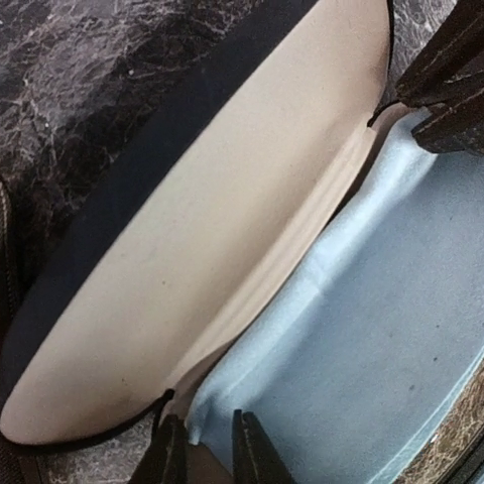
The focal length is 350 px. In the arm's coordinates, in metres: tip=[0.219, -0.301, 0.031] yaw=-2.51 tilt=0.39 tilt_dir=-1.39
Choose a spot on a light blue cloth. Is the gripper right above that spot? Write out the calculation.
Light blue cloth: at (357, 358)
Spot straight below the gripper: (208, 420)
Offset right in the image ≈ 0.038 m
Offset up in the image ≈ 0.023 m
Image right, in the arm's axes = (cos(yaw), sin(yaw)) = (cos(-2.51), sin(-2.51)) = (-0.807, -0.590)
Image up, in the arm's axes = (-sin(yaw), cos(yaw)) = (0.590, -0.807)
Move = offset right * image right + offset up * image up = 0.038 * (-0.807, -0.590) + 0.023 * (0.590, -0.807) = (-0.017, -0.041) m
New position = tip + move = (0.219, -0.301) + (-0.017, -0.041) = (0.202, -0.342) m
Distance to move = sqrt((-0.017)^2 + (-0.041)^2) = 0.044 m
Lined up (within 0.02 m)? 0.044 >= 0.02, so no
